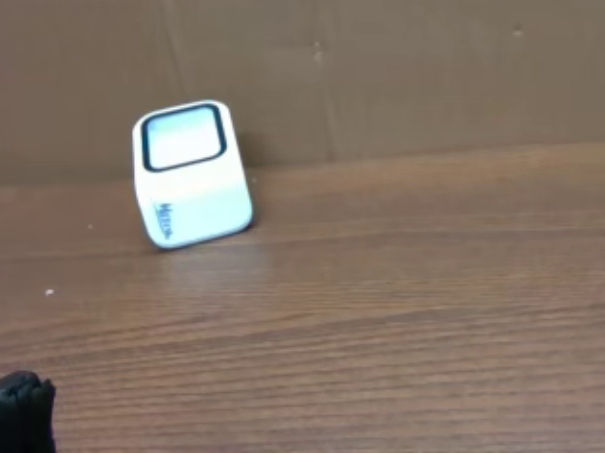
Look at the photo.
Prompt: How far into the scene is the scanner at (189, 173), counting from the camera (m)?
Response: 0.519 metres.

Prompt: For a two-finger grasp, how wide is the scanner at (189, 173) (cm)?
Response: 8.9 centimetres.

